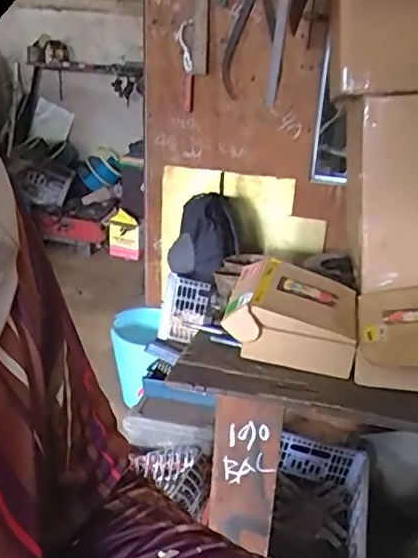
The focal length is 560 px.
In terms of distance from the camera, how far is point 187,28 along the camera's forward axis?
1705 millimetres

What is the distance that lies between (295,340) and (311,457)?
69.8 cm

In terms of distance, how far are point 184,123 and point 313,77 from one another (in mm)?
439

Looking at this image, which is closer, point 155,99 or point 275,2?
point 275,2

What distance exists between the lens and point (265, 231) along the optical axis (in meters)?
1.994

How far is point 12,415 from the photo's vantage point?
0.691ft

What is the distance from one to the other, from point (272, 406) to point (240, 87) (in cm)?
113.1

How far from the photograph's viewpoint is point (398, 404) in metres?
0.914

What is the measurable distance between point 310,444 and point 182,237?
71.2 cm

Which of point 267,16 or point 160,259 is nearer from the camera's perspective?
point 267,16

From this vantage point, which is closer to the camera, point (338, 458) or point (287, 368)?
point (287, 368)

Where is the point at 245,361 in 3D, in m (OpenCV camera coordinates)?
(0.069, 0.155, 1.041)

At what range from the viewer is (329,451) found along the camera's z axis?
5.061 ft

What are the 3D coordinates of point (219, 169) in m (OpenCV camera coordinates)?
(0.036, -0.362, 1.883)

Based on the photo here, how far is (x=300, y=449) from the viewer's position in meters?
1.572

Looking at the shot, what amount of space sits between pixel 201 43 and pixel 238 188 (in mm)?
481

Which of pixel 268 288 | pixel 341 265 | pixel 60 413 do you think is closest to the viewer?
pixel 60 413

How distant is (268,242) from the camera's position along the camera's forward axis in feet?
6.533

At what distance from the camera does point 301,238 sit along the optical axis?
1.913 metres

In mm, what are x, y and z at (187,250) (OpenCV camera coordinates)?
(-63, -83, 1666)

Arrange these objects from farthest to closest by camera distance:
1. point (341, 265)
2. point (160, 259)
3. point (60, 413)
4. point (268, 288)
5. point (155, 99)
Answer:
point (160, 259) → point (155, 99) → point (341, 265) → point (268, 288) → point (60, 413)

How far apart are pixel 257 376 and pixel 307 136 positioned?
0.985 meters

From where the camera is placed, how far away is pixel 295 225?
1.918m
